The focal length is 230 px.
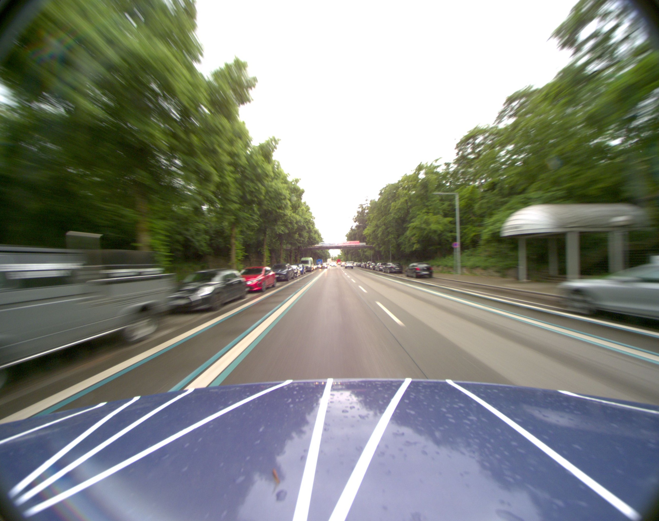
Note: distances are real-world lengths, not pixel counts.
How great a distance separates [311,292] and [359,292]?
8.79 feet

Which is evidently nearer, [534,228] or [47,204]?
[534,228]

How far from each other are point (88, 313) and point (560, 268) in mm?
21509

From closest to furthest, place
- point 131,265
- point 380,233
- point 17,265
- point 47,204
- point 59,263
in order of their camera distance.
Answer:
point 17,265 < point 59,263 < point 131,265 < point 47,204 < point 380,233

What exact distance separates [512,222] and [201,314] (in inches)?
630

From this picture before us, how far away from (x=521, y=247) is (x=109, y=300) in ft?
67.7

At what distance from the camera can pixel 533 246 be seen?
15.4 metres

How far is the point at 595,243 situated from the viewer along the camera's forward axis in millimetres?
15566

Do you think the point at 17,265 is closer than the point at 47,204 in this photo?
Yes

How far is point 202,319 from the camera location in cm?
733

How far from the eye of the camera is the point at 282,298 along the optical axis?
11.1 meters

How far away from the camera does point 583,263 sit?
1457 cm

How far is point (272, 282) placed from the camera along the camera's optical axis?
48.1 ft

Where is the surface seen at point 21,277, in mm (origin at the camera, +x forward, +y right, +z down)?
(3125, -4178, 198)

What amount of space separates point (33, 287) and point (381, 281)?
1765cm

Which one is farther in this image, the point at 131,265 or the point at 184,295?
the point at 184,295

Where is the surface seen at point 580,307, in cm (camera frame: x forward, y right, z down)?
(646, 696, 123)

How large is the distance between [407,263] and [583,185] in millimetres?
25499

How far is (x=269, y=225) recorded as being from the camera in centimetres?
2409

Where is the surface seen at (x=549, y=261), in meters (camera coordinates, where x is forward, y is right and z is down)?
(15.31, 14.46, -0.08)

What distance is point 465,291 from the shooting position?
1276 centimetres

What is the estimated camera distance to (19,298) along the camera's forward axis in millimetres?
3028

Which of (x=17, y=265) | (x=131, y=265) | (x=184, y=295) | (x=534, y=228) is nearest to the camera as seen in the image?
(x=17, y=265)
